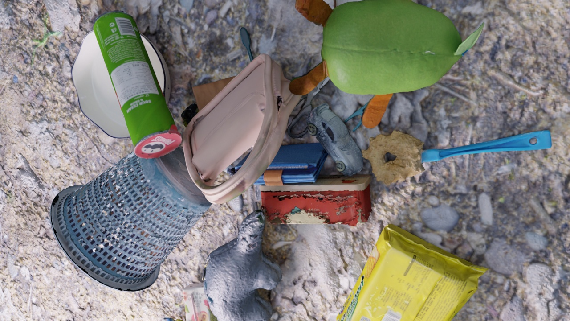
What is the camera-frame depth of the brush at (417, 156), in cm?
59.6
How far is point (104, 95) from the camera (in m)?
0.733
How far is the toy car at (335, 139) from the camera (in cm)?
63.3
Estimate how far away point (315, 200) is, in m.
0.611
